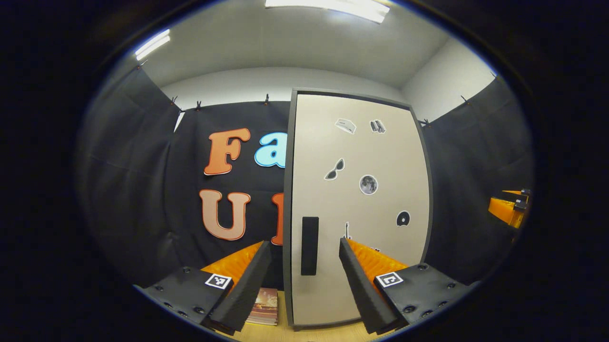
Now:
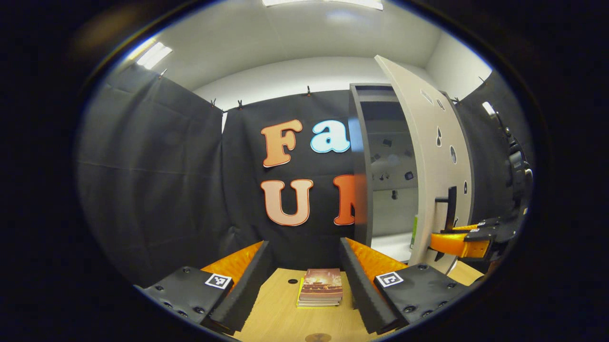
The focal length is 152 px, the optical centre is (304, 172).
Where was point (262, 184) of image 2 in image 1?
[201, 192]
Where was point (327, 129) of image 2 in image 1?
[275, 142]
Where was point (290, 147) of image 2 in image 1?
[233, 157]
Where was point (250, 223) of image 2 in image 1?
[189, 231]
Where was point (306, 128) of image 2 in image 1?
[254, 138]
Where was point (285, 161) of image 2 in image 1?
[226, 171]
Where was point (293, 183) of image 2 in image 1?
[230, 195]
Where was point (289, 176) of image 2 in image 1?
[228, 187]
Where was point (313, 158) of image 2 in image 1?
[254, 171]
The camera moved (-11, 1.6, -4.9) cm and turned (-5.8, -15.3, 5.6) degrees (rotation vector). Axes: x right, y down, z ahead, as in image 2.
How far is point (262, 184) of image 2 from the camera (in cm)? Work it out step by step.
Same point in image 1: (201, 192)
Lens distortion: too large to triangulate
Estimated depth ≈ 88.3 cm
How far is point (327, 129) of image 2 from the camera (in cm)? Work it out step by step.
Same point in image 1: (275, 142)
Lens distortion: too large to triangulate
Estimated depth ≈ 88.5 cm
